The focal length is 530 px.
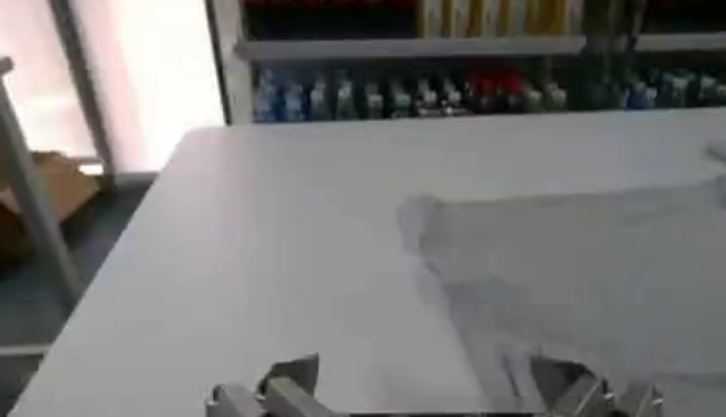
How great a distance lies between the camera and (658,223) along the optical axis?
411 millimetres

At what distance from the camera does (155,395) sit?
27.8cm

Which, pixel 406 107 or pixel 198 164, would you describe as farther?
pixel 406 107

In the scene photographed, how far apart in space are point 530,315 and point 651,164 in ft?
0.939

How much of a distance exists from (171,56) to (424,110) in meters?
1.042

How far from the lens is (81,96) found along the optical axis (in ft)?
6.462

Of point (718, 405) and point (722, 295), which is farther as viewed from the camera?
point (722, 295)

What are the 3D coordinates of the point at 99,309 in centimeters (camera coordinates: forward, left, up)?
(34.2, 16.8, -6.5)

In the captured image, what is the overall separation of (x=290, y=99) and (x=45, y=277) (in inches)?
39.64

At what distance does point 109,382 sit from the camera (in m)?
0.286

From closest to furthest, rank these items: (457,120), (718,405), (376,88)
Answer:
1. (718,405)
2. (457,120)
3. (376,88)

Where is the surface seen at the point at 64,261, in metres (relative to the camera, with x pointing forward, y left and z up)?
(1.139, 0.627, -0.114)

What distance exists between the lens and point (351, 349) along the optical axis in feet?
0.989

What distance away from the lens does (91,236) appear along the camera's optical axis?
191.2 cm

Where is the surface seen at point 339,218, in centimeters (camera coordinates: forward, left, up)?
(43.3, 1.8, -0.9)

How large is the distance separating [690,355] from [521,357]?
96 mm

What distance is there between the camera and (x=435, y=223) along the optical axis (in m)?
0.423

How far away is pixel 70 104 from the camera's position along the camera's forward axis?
201.8 centimetres

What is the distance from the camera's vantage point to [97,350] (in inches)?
12.14

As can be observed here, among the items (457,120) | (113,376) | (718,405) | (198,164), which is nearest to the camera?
(718,405)

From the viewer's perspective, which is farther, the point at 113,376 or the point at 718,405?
the point at 113,376

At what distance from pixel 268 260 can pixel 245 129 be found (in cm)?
27.1

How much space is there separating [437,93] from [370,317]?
1.208 metres
